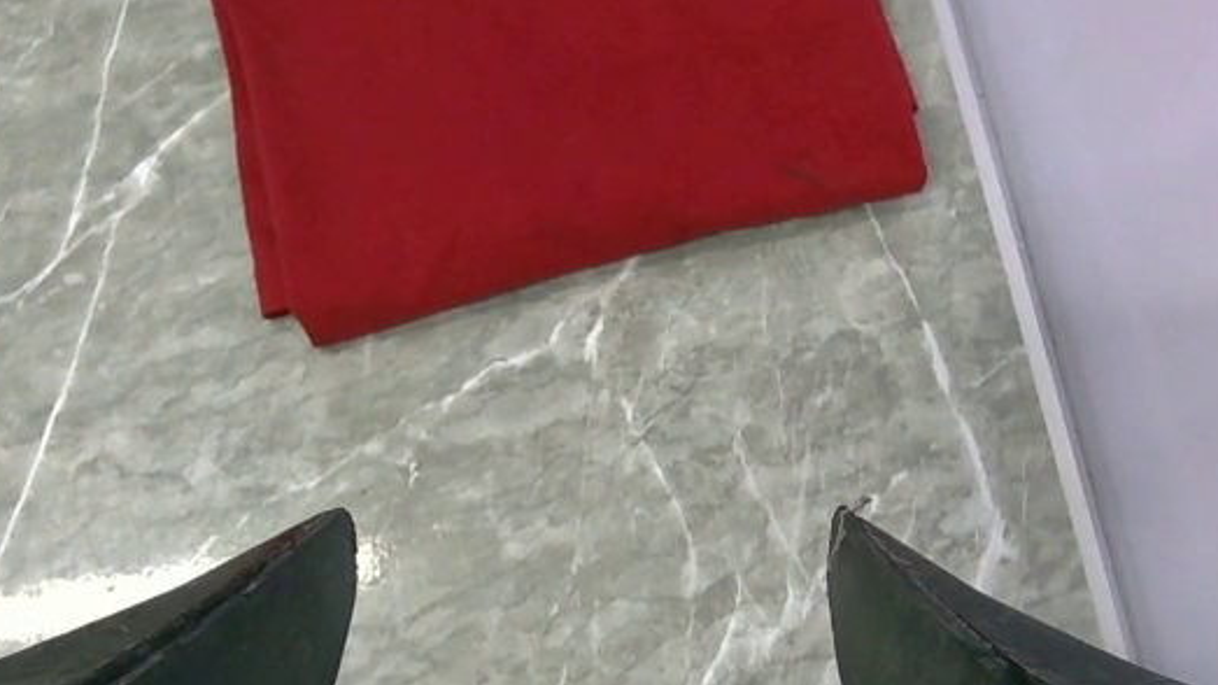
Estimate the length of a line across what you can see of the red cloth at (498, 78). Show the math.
Real size ≈ 28.5 cm
Edge pixels: (235, 122), (883, 16)
Size in the image = √((883 - 235)² + (122 - 16)²) = 657 px
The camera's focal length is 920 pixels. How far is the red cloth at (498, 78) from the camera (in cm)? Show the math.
Depth = focal length · real size / size in the image = 920 · 28.5 / 657 = 39.9 cm
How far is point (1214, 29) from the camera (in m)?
0.28
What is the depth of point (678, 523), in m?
0.37
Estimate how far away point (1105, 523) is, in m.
0.37
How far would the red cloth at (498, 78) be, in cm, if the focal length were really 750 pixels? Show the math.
Depth = focal length · real size / size in the image = 750 · 28.5 / 657 = 32.5 cm
